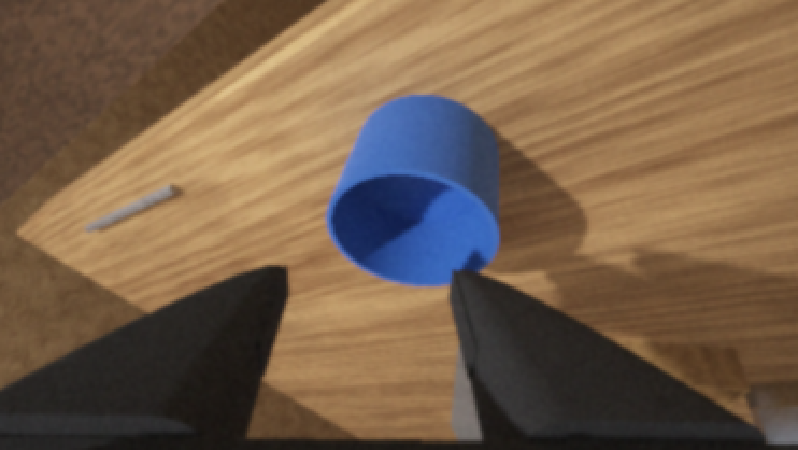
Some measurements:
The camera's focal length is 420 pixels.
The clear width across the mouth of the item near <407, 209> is 5 centimetres.
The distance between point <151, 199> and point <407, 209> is 12 centimetres.
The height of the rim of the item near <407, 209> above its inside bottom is 3 centimetres.
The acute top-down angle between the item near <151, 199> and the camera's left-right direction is 30 deg.
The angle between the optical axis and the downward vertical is 49 deg.
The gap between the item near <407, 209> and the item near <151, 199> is 9 centimetres.
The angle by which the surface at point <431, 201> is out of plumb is 90 deg.
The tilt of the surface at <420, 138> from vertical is 2 deg.
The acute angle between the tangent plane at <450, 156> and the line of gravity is 1 deg.
